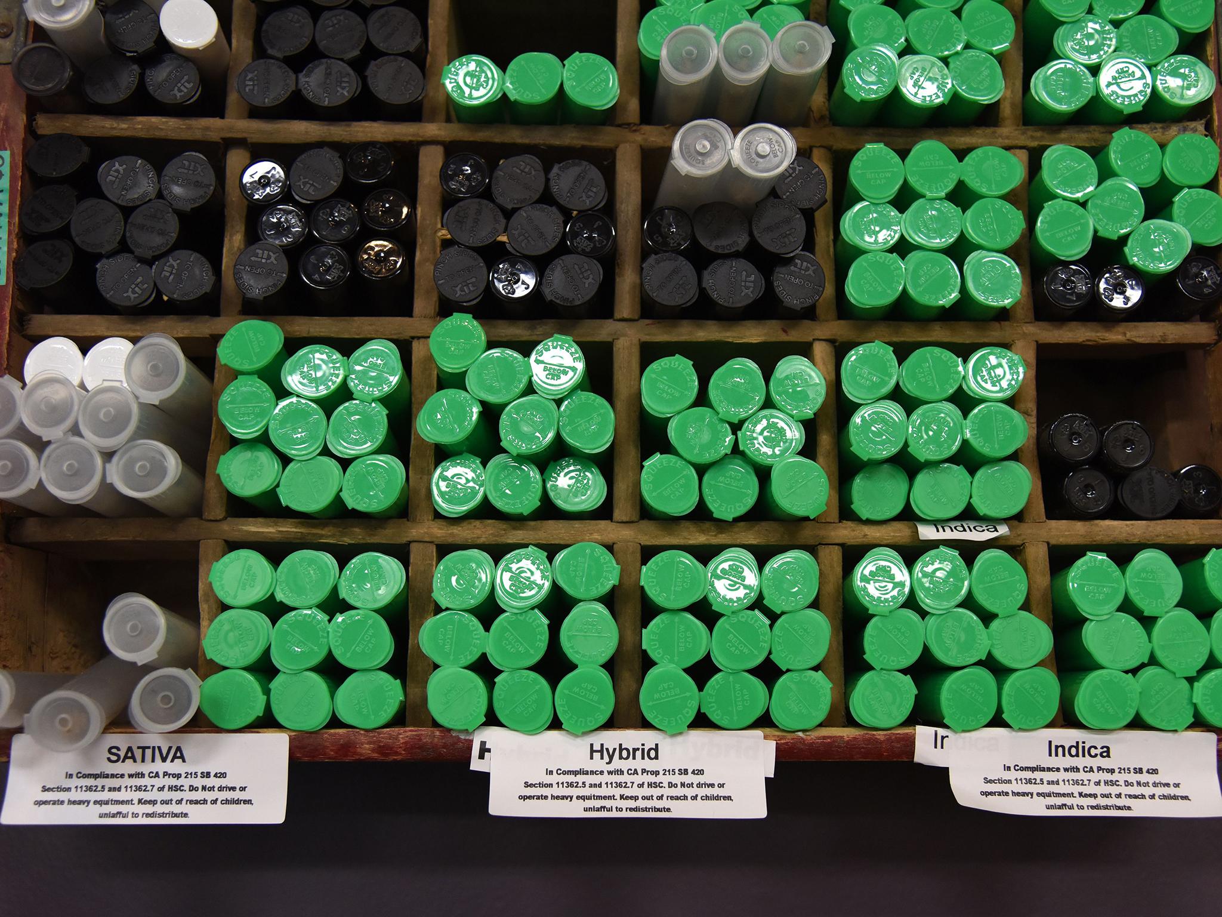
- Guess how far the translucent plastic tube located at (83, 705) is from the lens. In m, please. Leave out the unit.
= 0.280
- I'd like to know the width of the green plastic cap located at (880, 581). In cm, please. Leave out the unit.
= 2.2
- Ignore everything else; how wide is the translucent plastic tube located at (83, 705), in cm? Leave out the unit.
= 1.9
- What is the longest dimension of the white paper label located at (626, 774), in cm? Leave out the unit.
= 9.5
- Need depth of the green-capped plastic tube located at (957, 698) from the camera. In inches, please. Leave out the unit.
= 11.3
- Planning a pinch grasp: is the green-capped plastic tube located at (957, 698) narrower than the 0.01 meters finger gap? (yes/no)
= no
